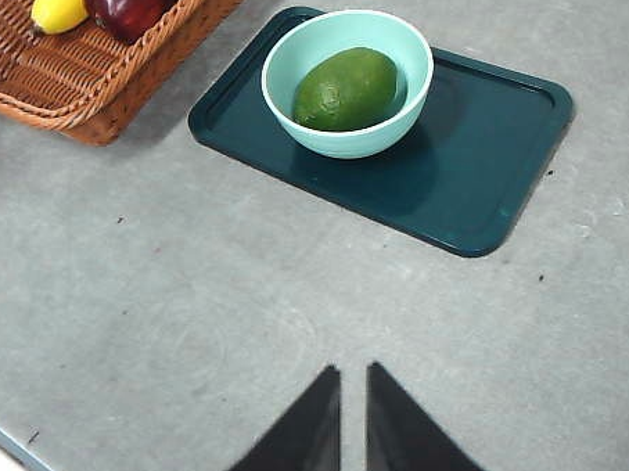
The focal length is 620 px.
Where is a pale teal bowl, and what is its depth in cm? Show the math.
Pixel: (334, 32)
Edges: (268, 55), (421, 106)
Apparent size = sqrt((421 - 268)**2 + (106 - 55)**2) = 161 px
Actual size ~ 11.5 cm
Depth = focal length * actual size / apparent size = 620 * 11.5 / 161 = 44.3 cm
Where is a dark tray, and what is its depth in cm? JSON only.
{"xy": [452, 187], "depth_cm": 43.7}
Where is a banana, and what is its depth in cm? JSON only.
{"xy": [57, 9], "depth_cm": 52.0}
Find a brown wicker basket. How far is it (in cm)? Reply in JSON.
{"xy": [2, 53], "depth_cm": 53.8}
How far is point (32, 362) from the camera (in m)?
0.41
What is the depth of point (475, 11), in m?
0.53
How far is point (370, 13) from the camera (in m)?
0.45
